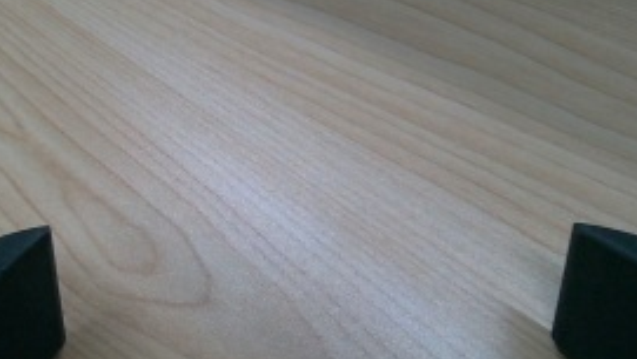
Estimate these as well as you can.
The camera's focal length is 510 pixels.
depth to the point at (74, 163): 10.9 centimeters
dist the point at (163, 36) to the point at (396, 26): 6.7 centimeters
depth to the point at (257, 317): 9.1 centimeters
additional distance the point at (163, 36) beyond the point at (257, 282): 4.7 centimeters
